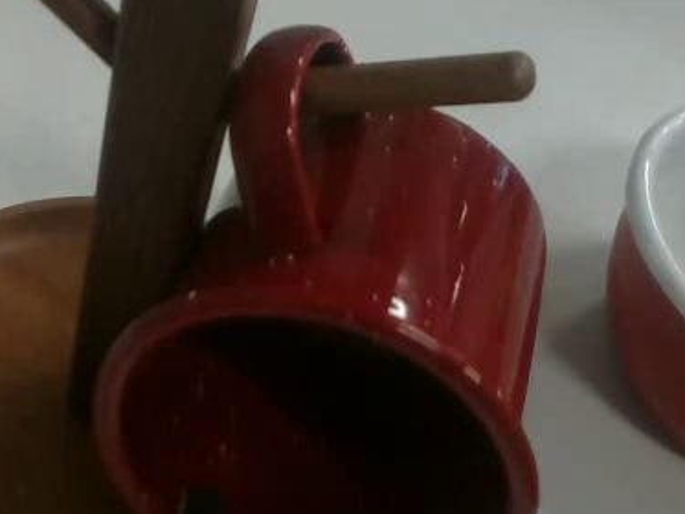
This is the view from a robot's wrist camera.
depth reading for the spot at pixel column 39, row 188: 393 mm
closer one (the spot at pixel column 627, row 21, the spot at pixel column 447, row 467): the spot at pixel column 447, row 467
the spot at pixel column 201, row 74 depth (from camera): 229 mm
range to the spot at pixel column 305, row 55: 229 mm
the spot at pixel column 436, row 122 depth estimate: 264 mm
viewer distance to the spot at pixel column 180, row 406: 291 mm
